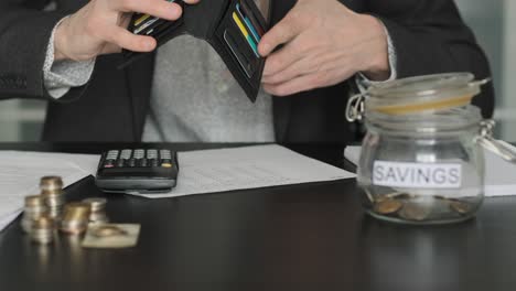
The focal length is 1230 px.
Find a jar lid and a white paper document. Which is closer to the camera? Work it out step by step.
Jar lid: pixel (423, 94), depth ≈ 102.5 cm
White paper document: pixel (248, 171), depth ≈ 126.6 cm
Compare the depths: 102.5 < 126.6
Answer: jar lid
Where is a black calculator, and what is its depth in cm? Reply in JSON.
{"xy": [138, 171], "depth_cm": 117.0}
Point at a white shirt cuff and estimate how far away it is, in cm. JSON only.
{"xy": [64, 72], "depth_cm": 148.5}
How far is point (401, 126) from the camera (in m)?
1.043
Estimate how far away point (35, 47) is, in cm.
145.1
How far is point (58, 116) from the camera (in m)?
1.656
